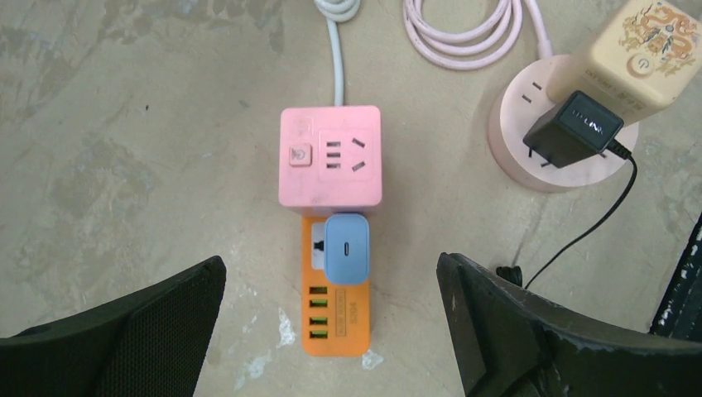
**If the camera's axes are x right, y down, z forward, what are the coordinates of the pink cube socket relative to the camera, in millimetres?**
(-15, -11, 200)

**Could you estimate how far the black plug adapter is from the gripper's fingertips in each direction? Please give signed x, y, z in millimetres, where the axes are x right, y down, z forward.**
(137, -66, 62)

